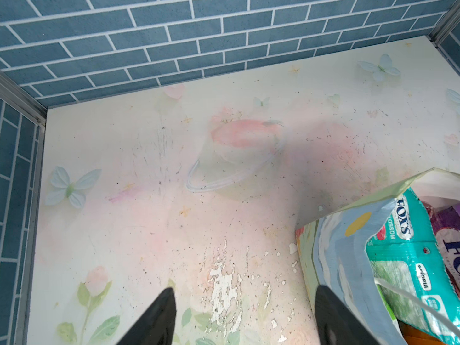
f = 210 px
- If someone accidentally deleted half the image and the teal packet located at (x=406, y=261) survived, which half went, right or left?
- Left.
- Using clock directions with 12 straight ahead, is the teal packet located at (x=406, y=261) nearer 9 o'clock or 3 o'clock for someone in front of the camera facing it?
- 9 o'clock.
